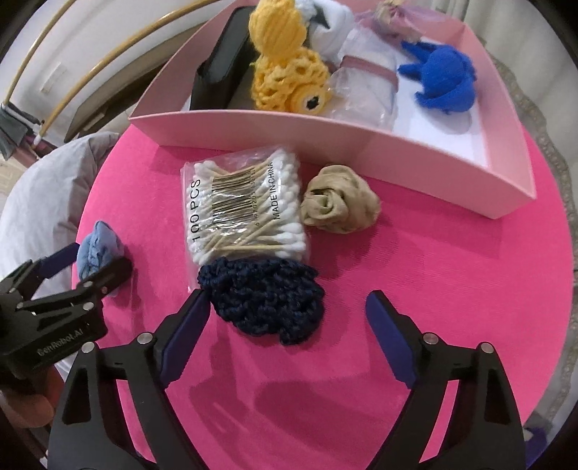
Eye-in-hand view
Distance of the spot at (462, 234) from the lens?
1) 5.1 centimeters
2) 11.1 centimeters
2) 11.1 centimeters
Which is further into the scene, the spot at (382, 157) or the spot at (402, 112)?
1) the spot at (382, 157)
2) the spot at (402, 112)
2) the spot at (402, 112)
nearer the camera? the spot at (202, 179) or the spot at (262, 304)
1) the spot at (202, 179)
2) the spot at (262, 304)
2) the spot at (262, 304)
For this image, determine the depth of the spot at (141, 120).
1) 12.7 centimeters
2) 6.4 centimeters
1) 12.7 centimeters
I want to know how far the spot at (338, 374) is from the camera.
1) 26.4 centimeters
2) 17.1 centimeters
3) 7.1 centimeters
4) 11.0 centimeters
4) 11.0 centimeters
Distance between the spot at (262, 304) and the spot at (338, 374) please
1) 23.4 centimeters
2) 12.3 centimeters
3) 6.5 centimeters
3) 6.5 centimeters
